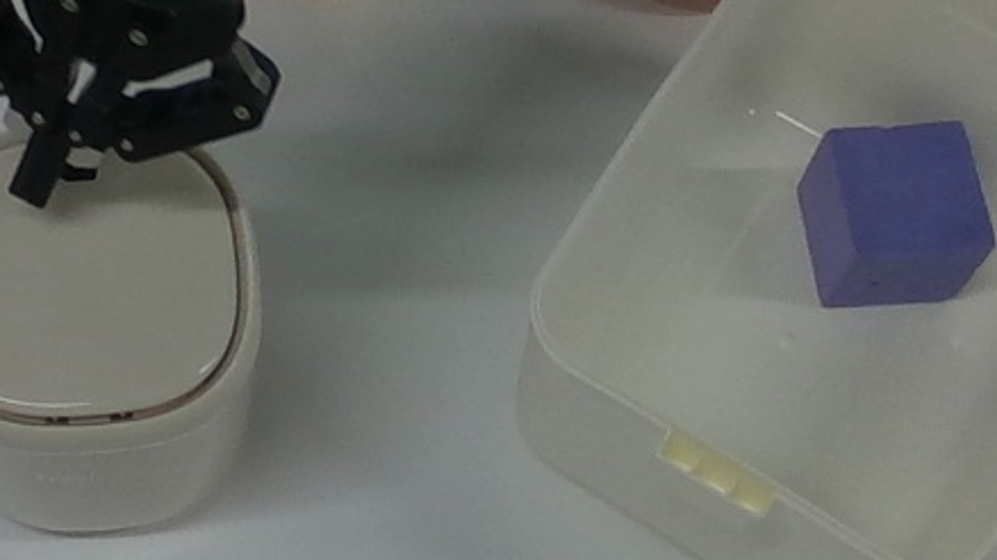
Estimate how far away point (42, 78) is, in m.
0.69
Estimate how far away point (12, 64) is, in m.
0.70
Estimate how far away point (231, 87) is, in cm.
68.6
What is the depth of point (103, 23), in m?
0.67
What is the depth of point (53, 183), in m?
0.73
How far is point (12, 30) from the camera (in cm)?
71.1
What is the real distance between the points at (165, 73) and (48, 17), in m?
0.04
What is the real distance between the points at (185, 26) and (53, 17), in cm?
4.4
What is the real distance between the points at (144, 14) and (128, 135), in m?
0.05
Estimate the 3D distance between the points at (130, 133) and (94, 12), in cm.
5.1
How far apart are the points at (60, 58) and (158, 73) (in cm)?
3.3
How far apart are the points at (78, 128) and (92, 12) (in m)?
0.05
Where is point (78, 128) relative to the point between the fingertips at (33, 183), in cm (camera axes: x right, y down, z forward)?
2.0, -1.8, -4.1
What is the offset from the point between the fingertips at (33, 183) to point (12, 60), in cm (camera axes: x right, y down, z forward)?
-0.2, -4.2, -4.2
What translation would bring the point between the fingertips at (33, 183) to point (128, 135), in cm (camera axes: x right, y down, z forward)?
3.8, -1.5, -4.5
